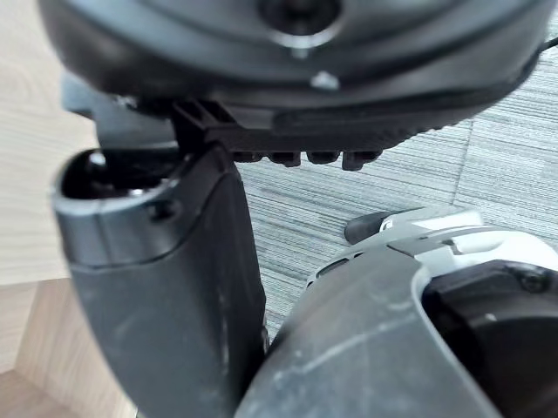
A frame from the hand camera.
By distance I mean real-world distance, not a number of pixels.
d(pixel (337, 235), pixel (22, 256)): 55.2cm
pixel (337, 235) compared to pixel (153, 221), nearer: pixel (153, 221)
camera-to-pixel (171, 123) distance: 4.9cm
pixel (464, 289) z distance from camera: 6.1cm
